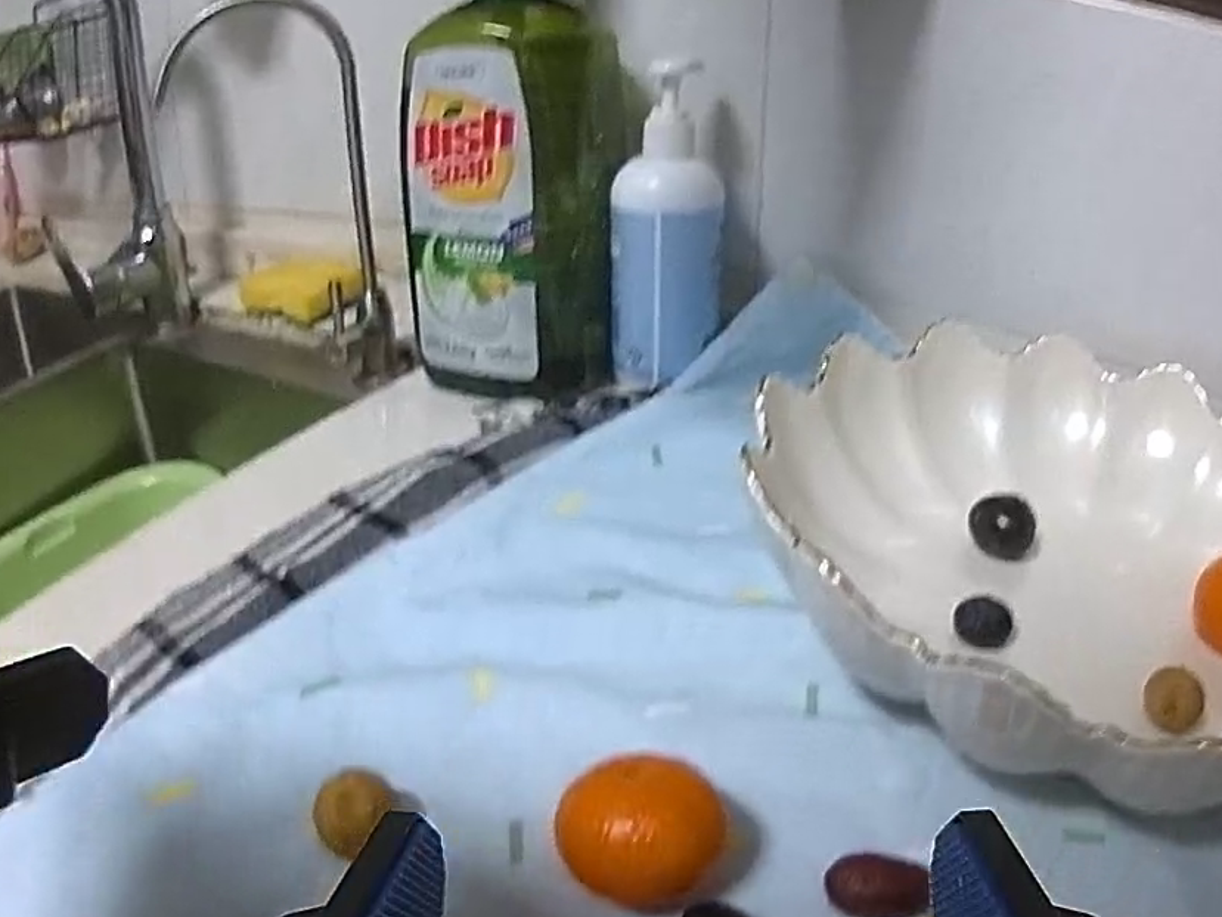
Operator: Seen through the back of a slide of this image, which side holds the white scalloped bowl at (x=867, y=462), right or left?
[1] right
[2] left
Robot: 2
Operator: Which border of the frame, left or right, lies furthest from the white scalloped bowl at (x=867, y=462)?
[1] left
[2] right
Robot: 1
